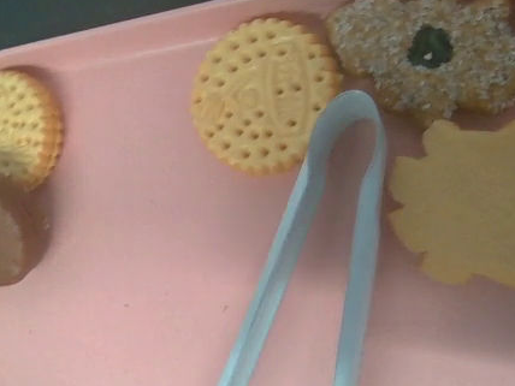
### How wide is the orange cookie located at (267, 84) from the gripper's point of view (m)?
0.040 m

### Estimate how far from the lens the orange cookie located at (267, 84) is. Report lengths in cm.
15.7 cm

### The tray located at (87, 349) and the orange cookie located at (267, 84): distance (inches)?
4.6 in

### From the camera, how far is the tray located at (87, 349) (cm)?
19.6 cm

